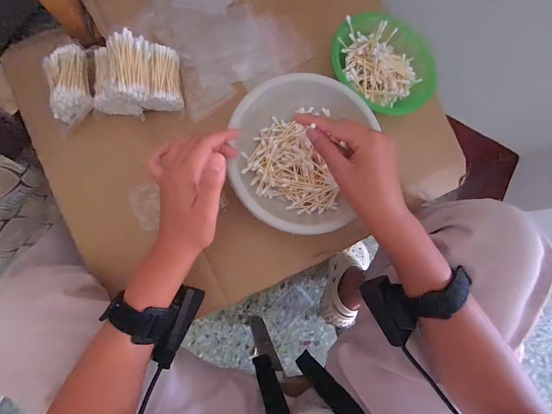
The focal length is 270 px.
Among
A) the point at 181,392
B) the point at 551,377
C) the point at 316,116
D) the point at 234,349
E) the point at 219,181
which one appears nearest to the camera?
the point at 219,181

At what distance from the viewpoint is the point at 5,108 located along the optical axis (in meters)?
0.361

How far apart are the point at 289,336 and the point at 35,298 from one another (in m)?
0.652

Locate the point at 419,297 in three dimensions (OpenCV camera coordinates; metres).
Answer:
(0.143, 0.090, 0.269)

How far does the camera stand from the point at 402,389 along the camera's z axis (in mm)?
347

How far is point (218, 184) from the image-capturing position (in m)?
0.243

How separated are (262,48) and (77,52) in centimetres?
24.2

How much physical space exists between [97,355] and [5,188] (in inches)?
10.53

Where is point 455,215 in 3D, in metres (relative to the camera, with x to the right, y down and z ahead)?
(0.217, 0.010, 0.326)

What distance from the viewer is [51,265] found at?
12.22 inches

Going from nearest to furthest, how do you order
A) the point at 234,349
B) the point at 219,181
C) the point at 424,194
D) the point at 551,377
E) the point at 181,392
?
the point at 219,181 < the point at 181,392 < the point at 424,194 < the point at 234,349 < the point at 551,377

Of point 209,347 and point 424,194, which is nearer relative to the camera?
point 424,194

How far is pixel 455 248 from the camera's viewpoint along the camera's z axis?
29.7cm

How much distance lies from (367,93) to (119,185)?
0.368m

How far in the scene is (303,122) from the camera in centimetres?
28.3

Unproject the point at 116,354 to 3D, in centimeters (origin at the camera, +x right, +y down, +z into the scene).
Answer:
(-15.7, 14.6, 26.2)

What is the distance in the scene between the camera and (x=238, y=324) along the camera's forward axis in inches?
30.54

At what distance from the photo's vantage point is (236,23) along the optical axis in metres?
0.397

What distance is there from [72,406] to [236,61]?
439 mm

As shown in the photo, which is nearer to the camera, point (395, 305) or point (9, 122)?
point (395, 305)

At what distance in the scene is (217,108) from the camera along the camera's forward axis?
38.3 cm

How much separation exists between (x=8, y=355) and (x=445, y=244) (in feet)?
1.521

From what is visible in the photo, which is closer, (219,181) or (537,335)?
(219,181)
